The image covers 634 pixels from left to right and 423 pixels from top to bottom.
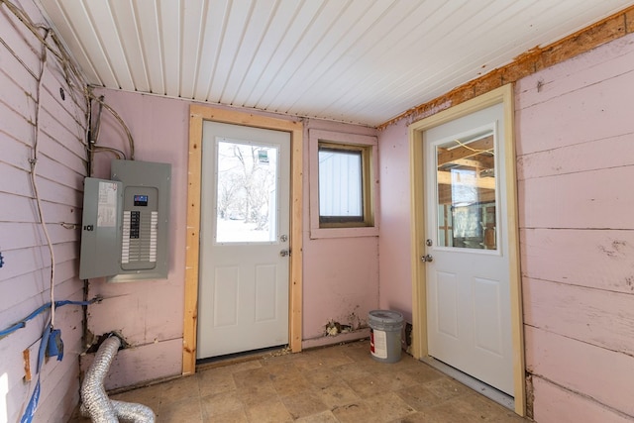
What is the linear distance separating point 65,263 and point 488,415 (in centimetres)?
283

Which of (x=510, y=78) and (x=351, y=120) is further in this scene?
(x=351, y=120)

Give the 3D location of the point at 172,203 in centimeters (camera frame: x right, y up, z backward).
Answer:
(-119, 7, -250)

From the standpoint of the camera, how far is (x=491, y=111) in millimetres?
2246

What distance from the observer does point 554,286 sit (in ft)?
5.86

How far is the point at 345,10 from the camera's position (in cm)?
150

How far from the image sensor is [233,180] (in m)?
2.76

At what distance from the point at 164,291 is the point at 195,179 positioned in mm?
946

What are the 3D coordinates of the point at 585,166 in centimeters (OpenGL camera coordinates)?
(147, 24, -165)

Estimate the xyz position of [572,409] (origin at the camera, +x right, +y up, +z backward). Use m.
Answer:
(1.43, -1.11, -1.69)

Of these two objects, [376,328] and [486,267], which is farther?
[376,328]

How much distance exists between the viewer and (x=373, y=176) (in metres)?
3.31

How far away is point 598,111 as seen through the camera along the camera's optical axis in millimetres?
1602

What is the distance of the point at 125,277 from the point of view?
224 cm

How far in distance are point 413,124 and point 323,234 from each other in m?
1.36

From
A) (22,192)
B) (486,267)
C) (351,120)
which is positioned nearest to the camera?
(22,192)

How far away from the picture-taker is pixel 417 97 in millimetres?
2590

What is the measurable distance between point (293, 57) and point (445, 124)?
4.82ft

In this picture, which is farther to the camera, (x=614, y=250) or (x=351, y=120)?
(x=351, y=120)

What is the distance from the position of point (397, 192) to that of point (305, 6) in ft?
6.44

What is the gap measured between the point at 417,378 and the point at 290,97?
2.51m

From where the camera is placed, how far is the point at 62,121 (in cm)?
179

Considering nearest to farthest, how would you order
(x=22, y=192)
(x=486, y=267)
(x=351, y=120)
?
(x=22, y=192) < (x=486, y=267) < (x=351, y=120)
